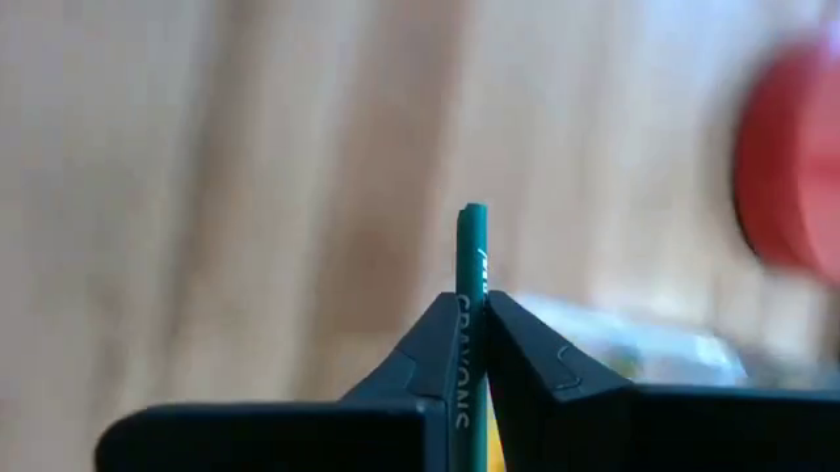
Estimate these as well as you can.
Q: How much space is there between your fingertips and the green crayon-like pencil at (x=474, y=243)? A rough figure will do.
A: ~2 centimeters
